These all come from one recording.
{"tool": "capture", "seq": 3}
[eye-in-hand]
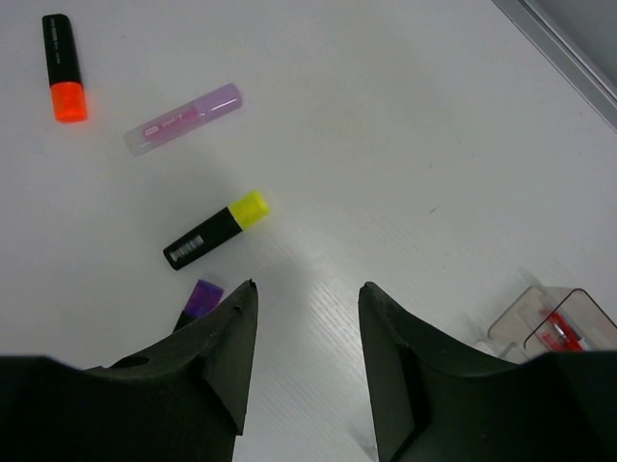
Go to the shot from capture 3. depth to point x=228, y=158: 37 cm
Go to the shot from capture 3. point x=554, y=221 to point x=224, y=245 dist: 34 cm
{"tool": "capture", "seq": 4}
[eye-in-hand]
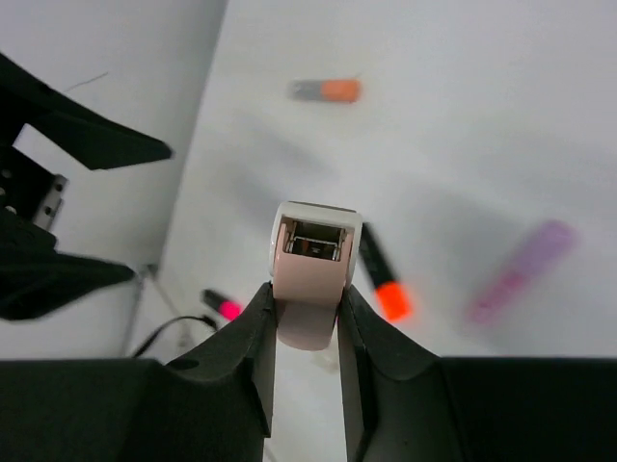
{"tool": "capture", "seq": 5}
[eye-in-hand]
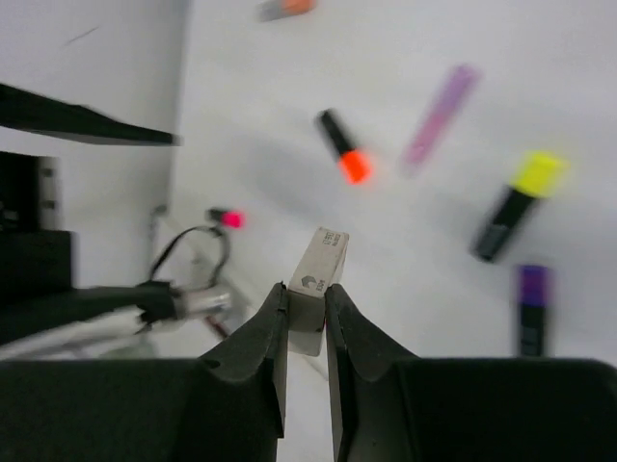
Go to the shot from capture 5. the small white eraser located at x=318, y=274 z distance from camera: 15 cm
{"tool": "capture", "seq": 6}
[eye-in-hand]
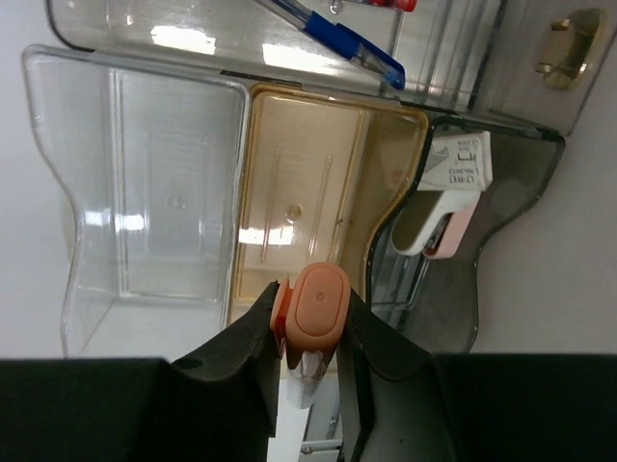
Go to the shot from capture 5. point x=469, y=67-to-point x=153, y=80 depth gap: 48 cm
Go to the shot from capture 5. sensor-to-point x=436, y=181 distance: 39 cm
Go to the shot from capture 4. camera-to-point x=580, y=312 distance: 27 cm
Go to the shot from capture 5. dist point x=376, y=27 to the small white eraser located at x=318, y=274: 38 cm
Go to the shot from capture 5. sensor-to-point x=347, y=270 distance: 49 cm
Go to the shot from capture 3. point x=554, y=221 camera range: 40 cm
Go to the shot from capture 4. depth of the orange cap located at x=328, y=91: 43 cm
